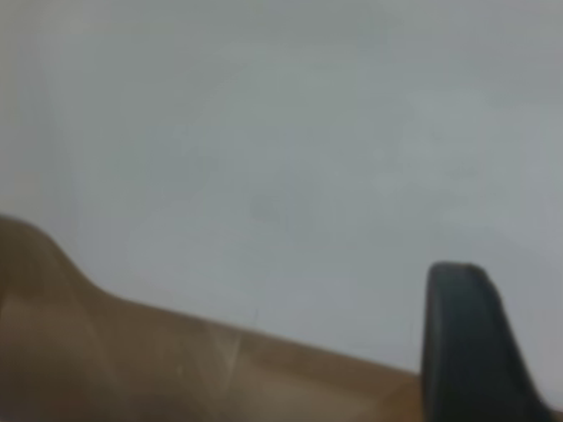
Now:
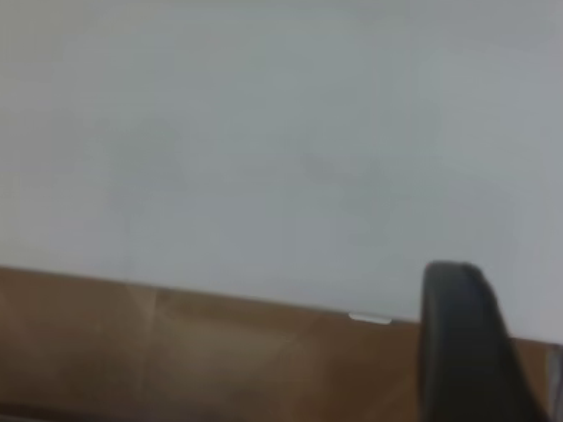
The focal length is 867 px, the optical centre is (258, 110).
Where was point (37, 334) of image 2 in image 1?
[121, 370]
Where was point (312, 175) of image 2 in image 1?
[441, 244]
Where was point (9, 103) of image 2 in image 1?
[156, 149]
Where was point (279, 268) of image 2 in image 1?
[403, 333]
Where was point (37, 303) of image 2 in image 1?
[123, 340]
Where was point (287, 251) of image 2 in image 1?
[413, 316]
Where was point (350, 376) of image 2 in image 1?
out of view
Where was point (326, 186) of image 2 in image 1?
[455, 256]
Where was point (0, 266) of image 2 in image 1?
[136, 303]
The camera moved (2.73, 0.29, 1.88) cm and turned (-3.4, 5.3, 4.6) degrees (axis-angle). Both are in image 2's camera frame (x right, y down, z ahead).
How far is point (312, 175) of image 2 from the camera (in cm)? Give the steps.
Match in image 1: (441, 244)
Lens distortion: small
Corrected for the turn = (441, 244) rotated by (3.4, -5.3, -4.6) degrees = (366, 179)
Parallax in x = 366 - 312 = 54 px
Pixels from centre = 366 - 258 = 108 px
Depth = (focal length · move right - pixels from centre · move ahead) / parallax = (867 · 2.73 - 108 · 1.88) / 54 = (2366.91 - 203.04) / 54 = 2163.87 / 54 = 40.1 cm
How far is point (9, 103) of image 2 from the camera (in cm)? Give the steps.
Match in image 1: (156, 149)
Lens distortion: small
Corrected for the turn = (156, 149) rotated by (3.4, -5.3, -4.6) degrees = (75, 109)
Parallax in x = 75 - 9 = 66 px
Pixels from centre = 75 - 258 = -183 px
Depth = (focal length · move right - pixels from centre · move ahead) / parallax = (867 · 2.73 - (-183) · 1.88) / 66 = (2366.91 - (-344.04)) / 66 = 2710.95 / 66 = 41.1 cm
